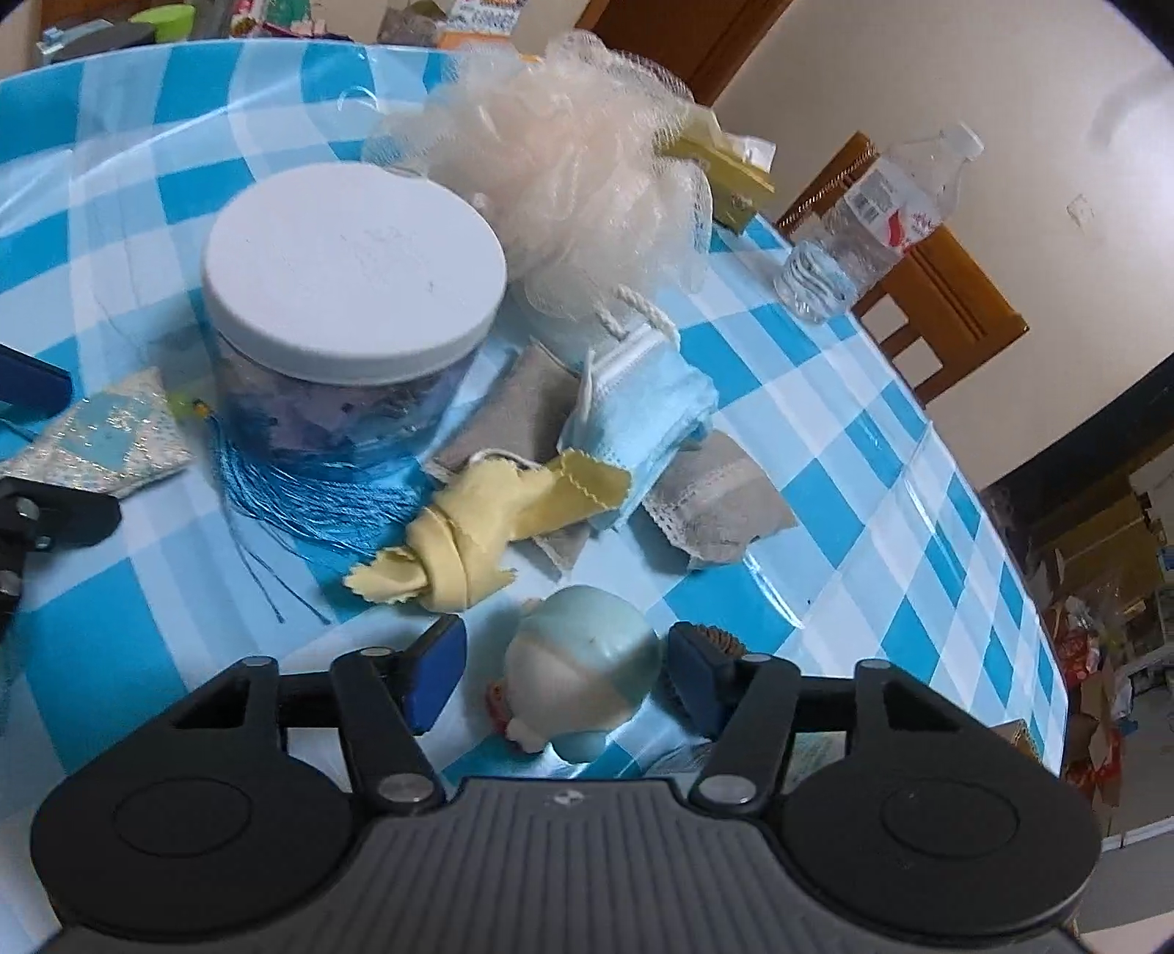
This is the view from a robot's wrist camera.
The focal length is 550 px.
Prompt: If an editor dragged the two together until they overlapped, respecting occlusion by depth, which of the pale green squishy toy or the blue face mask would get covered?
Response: The blue face mask.

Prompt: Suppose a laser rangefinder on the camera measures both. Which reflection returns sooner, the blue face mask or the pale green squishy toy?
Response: The pale green squishy toy.

